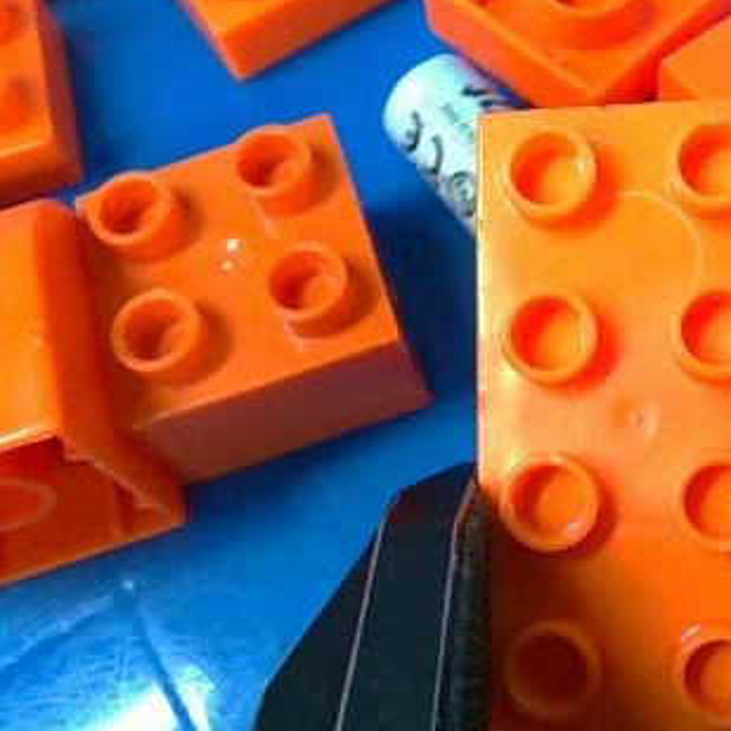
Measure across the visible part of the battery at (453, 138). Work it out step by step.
Real size ≈ 1.5 cm
Endpoints: (418, 169), (506, 94)
Apparent size = √((506 - 418)² + (169 - 94)²) = 116 px
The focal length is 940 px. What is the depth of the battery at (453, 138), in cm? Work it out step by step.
Depth = focal length × real size / apparent size = 940 × 1.5 / 116 = 12.2 cm
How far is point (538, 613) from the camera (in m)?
0.09
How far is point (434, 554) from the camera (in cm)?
7.3
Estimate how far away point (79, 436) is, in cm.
8.9
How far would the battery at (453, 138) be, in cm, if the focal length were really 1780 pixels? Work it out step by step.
Depth = focal length × real size / apparent size = 1780 × 1.5 / 116 = 23.0 cm
